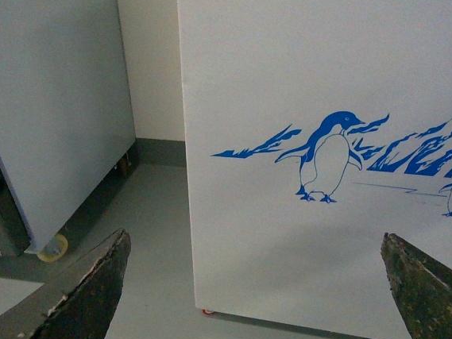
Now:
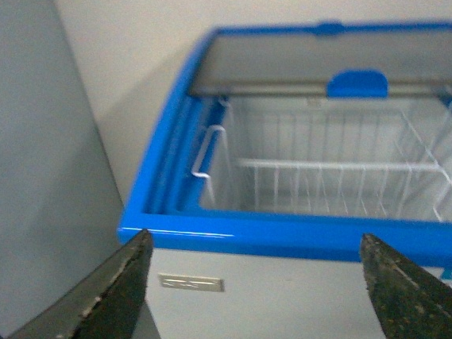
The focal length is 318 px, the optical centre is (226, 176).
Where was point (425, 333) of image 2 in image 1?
on the gripper
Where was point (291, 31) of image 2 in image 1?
hidden
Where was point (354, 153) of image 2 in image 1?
hidden
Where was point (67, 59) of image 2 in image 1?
[114, 25]
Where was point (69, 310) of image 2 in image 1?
on the gripper
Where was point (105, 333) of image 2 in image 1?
on the gripper
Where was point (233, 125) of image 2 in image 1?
hidden
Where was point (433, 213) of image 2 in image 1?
hidden
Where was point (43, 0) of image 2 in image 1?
out of view
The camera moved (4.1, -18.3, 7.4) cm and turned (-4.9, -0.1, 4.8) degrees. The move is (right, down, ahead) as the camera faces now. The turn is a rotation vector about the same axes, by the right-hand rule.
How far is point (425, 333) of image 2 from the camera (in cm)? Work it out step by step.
Match in image 1: it moves with the camera, so can't triangulate
Depth ≈ 7.3 cm
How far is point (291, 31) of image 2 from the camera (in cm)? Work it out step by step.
Match in image 1: hidden, so can't triangulate
Depth ≈ 64.6 cm
